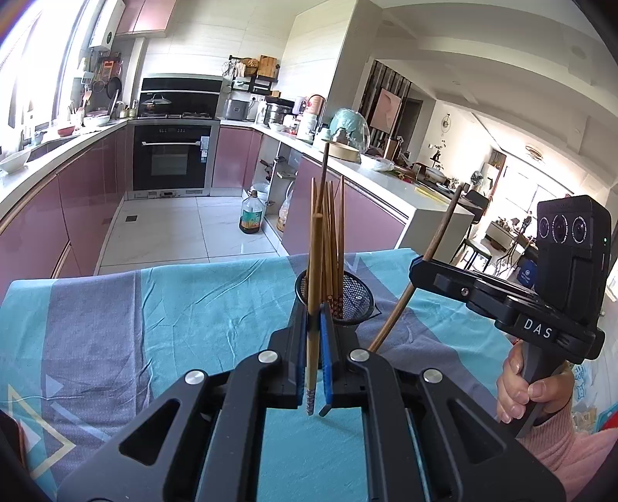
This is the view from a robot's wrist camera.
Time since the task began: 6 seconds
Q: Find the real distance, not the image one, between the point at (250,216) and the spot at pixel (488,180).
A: 5.97 meters
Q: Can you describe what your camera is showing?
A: My gripper is closed around a wooden stick above a blue patterned tablecloth, next to a black mesh holder of sticks, with a person's hand holding another gripper on the right and a kitchen with purple cabinets behind.
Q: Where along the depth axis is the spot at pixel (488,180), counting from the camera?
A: 4.66 meters
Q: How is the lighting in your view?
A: It's bright, with the window on the left washed out to white.
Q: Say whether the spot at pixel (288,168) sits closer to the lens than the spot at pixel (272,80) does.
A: yes
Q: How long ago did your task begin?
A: 6 seconds ago.
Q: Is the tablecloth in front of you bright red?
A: No, it's blue.
